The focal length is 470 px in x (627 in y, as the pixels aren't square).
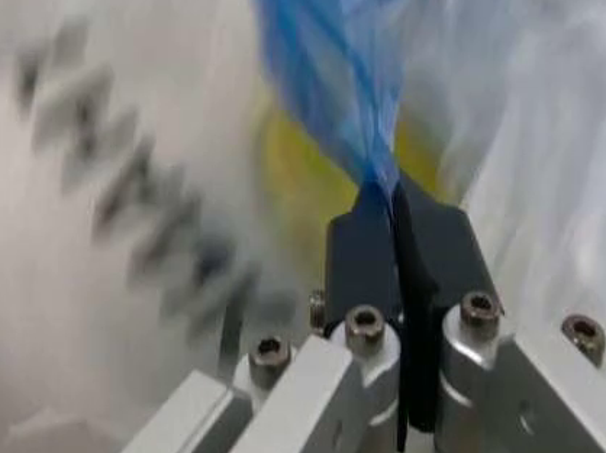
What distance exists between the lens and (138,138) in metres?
0.238

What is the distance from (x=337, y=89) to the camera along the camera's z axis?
138 millimetres

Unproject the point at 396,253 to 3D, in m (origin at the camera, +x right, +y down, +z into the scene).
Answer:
(0.022, 0.005, 0.111)

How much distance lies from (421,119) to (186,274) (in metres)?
0.129

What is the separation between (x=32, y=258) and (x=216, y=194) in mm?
90

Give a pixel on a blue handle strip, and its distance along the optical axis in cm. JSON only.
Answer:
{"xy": [328, 47], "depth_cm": 13.7}

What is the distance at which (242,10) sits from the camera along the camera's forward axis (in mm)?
222

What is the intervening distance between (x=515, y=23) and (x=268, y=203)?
0.117 m

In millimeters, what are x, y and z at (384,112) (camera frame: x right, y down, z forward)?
(24, -25, 134)

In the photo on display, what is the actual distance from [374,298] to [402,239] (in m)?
0.022

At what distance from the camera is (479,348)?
3.25 inches

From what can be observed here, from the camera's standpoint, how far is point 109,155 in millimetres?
237

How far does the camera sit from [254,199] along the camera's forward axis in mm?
221

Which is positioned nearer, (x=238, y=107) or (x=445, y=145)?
(x=445, y=145)

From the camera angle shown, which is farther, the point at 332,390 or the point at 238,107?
the point at 238,107

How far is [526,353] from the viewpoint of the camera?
73mm

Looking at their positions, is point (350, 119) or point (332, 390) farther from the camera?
point (350, 119)

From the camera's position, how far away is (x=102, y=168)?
23.6 cm
